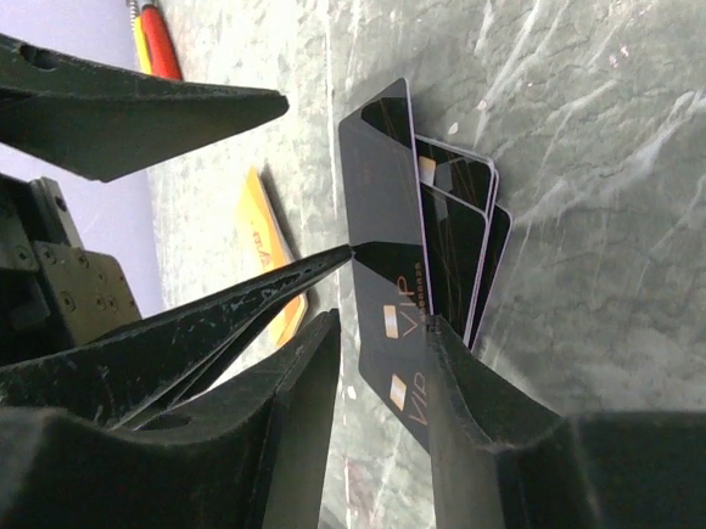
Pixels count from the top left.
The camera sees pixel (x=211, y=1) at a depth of 0.341 m.
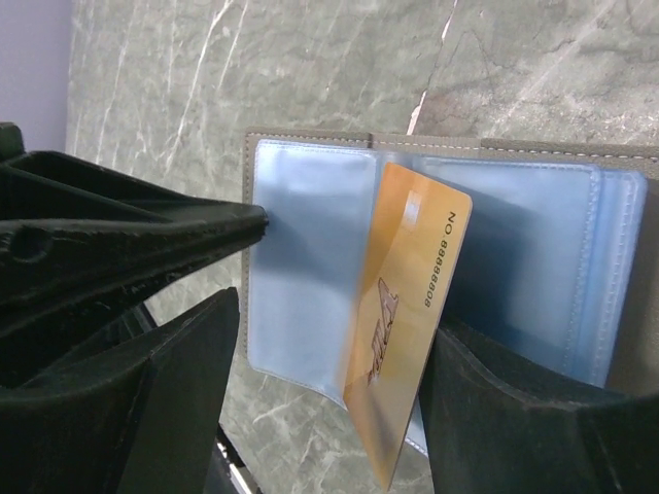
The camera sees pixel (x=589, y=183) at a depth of 0.100 m.
